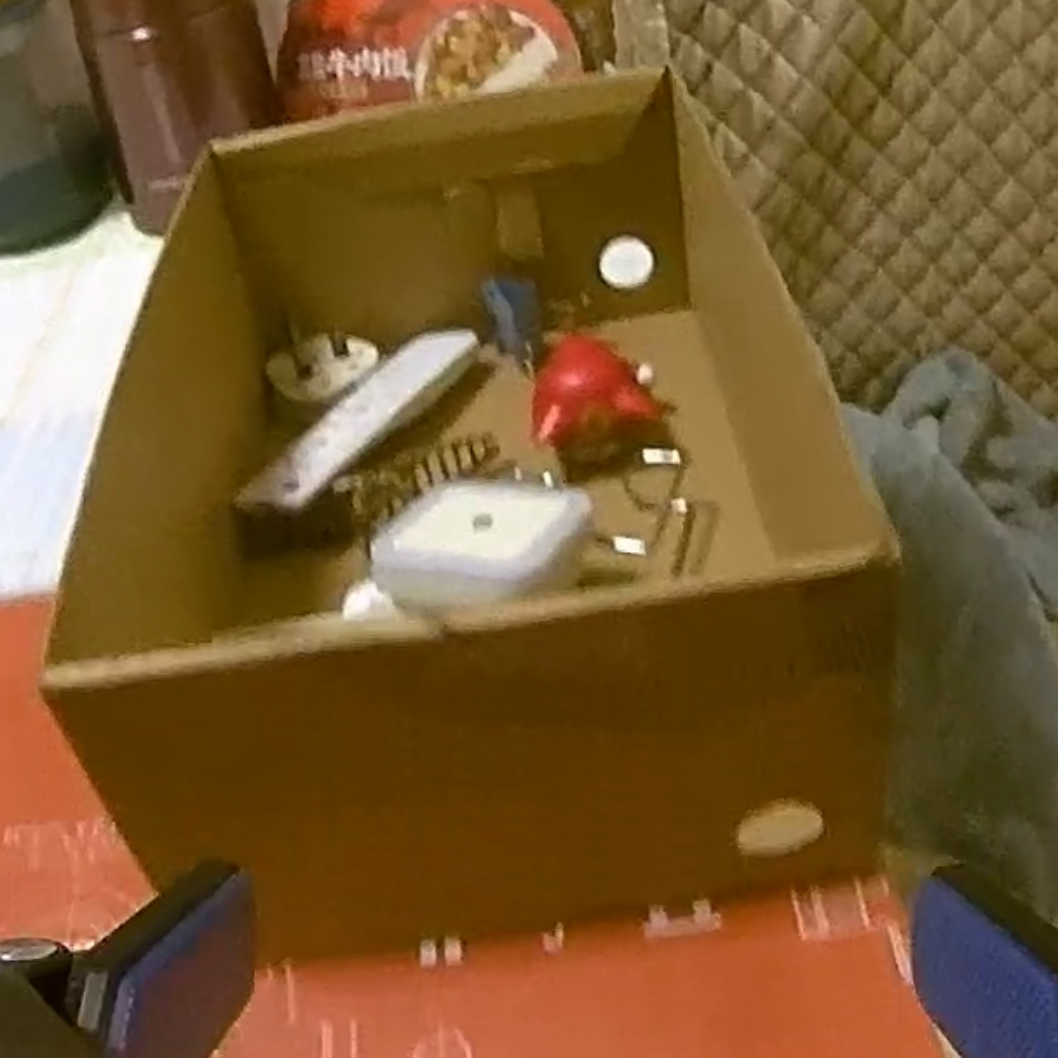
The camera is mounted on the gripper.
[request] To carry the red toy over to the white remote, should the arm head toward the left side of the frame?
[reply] yes
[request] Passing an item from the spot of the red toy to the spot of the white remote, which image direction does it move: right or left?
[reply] left
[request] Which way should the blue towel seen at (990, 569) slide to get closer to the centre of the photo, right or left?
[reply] left
